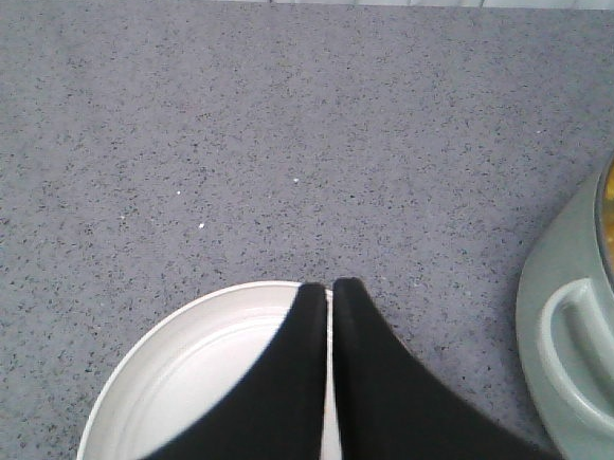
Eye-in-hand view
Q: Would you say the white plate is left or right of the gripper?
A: Left
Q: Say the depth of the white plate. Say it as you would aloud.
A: Thirteen inches
